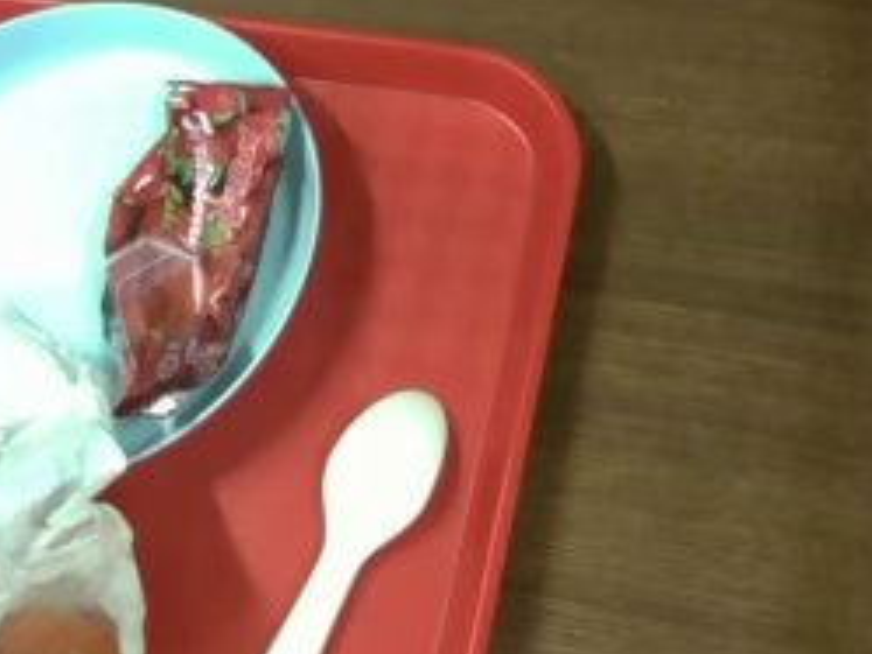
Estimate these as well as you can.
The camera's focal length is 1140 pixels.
depth from camera for the red wrapper
I need it in cm. Return JSON.
Answer: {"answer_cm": 37.8}
Work out how far the red tray is from the camera's viewpoint. I need it in cm. Return JSON.
Answer: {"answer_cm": 40.3}
What's the actual width across the red wrapper? I need it in cm. Return JSON.
Answer: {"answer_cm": 5.3}
How long is the red wrapper at its longest point? I need it in cm. Return JSON.
Answer: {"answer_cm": 11.5}
Measure how far the red wrapper at (187, 229) and the red tray at (443, 124) are from each other. I need it in cm. Return JSON.
Answer: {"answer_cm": 9.6}
